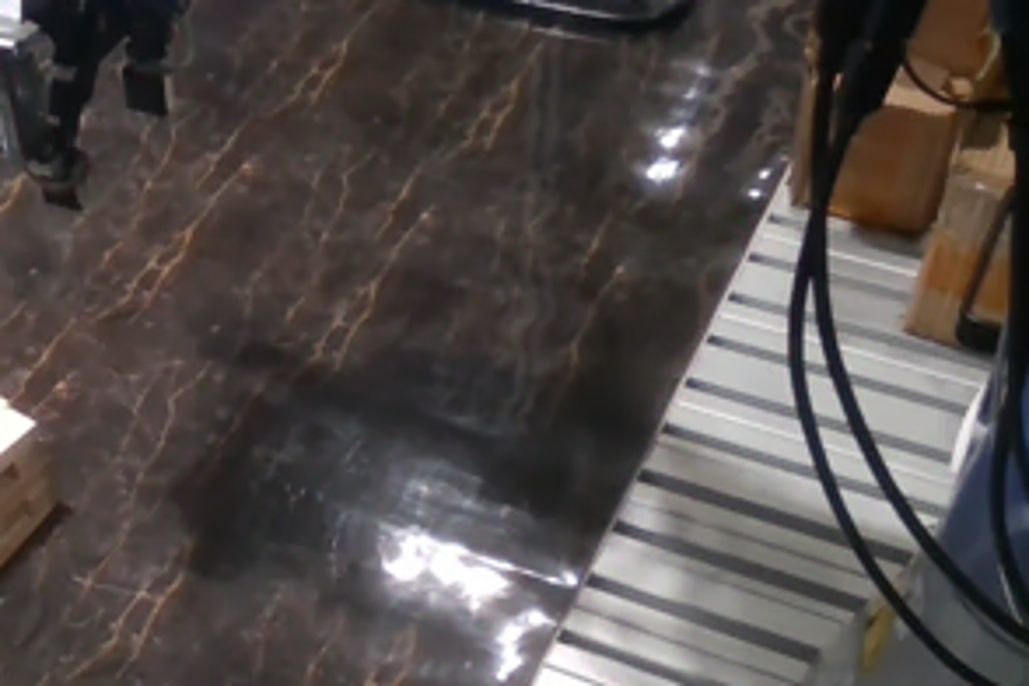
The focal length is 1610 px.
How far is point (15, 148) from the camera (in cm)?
75.6
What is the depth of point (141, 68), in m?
0.843
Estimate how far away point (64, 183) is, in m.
0.794
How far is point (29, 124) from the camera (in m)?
0.741
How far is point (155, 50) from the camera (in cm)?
83.3
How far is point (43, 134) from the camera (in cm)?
75.4
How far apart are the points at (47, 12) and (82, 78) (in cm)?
3.7
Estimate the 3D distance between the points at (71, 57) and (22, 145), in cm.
4.8
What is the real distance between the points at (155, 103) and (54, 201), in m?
0.096
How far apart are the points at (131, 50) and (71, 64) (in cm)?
8.0
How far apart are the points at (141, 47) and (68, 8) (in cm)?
9.6
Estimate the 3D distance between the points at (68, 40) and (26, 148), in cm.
5.4
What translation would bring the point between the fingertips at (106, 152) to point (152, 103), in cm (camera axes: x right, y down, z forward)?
2.1, -3.0, 2.1
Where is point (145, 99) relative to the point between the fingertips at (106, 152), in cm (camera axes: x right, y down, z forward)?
1.8, -3.2, 2.2
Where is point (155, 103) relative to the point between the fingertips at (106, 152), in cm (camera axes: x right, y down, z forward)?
2.3, -3.0, 2.0
